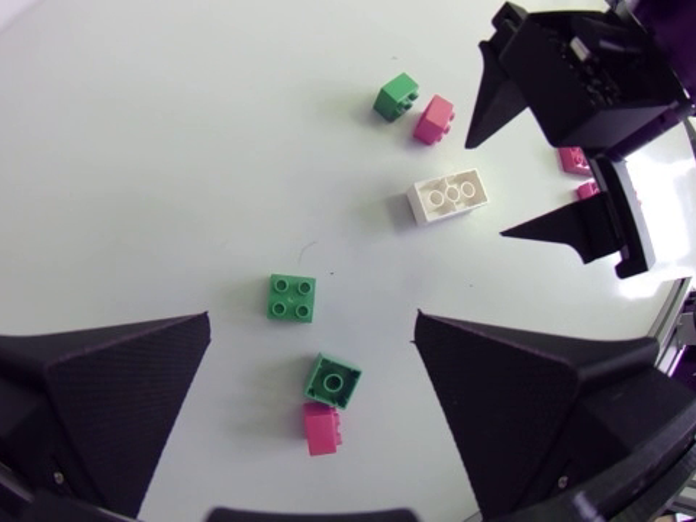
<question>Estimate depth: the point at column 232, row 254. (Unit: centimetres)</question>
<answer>23.7 cm</answer>
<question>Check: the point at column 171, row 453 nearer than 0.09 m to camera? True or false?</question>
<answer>False</answer>
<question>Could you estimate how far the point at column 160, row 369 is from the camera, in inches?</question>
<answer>2.9 in</answer>
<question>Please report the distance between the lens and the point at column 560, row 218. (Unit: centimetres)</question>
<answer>14.4 cm</answer>
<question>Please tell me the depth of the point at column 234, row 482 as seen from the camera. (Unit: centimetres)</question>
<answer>21.5 cm</answer>
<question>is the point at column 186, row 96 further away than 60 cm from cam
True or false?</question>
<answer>False</answer>
